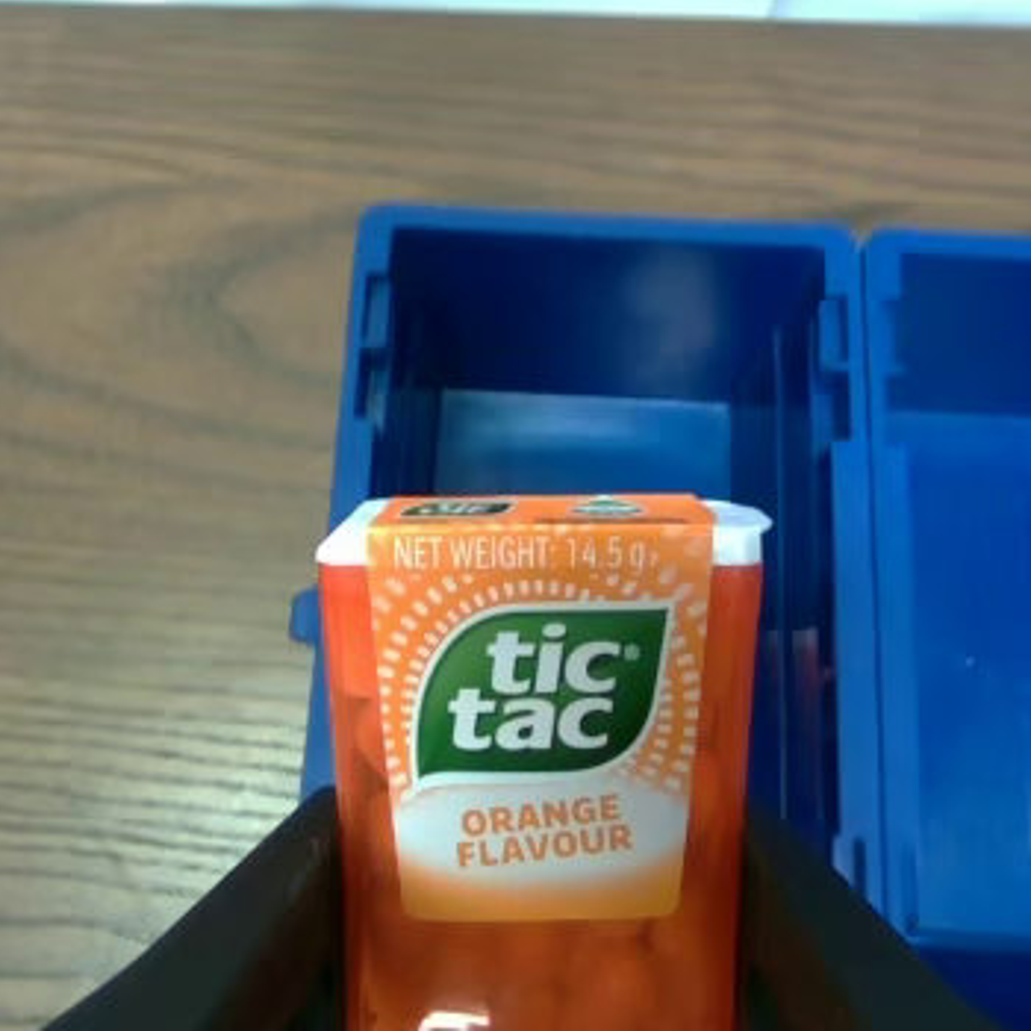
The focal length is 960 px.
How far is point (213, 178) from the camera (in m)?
0.29
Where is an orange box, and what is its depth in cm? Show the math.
Position in the image: (537, 623)
Endpoints: (337, 762), (746, 762)
Span in pixels = 746 - 337 = 409 px
True span ≈ 3.4 cm
Distance from the camera = focal length · true span / span in pixels = 960 · 3.4 / 409 = 8.0 cm
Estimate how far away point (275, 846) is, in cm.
8.4
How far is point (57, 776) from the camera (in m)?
0.24
